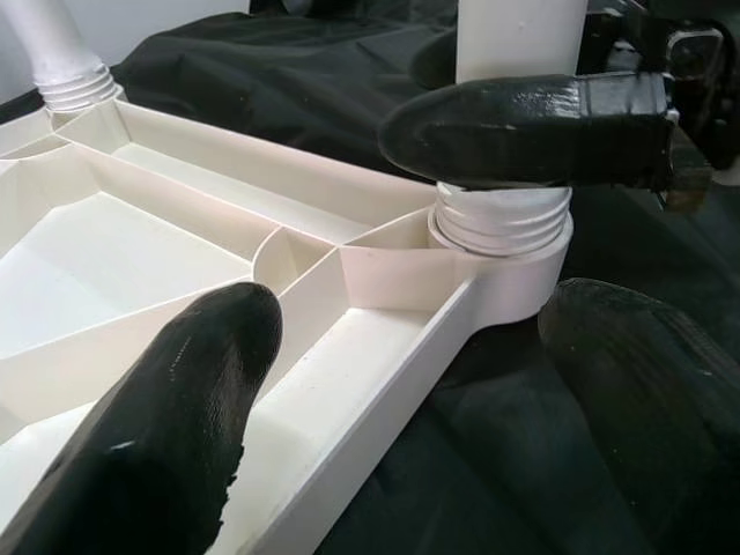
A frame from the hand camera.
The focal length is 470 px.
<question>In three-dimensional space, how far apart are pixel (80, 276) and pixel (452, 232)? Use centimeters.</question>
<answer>18.5 centimeters</answer>
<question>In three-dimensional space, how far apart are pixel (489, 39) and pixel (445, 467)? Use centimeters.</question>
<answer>13.3 centimeters</answer>
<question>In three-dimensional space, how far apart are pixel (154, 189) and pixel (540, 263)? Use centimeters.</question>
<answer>21.1 centimeters</answer>
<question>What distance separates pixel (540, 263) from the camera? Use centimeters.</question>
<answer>18.2 centimeters</answer>
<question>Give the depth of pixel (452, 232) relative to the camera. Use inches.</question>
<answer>7.2 inches</answer>
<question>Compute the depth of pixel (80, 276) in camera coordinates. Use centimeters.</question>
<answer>23.5 centimeters</answer>
